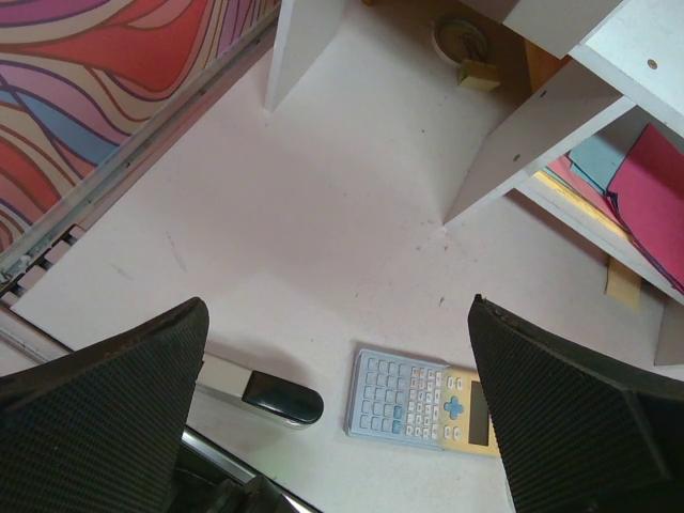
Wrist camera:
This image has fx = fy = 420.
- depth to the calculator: 40.2 cm.
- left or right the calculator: Right.
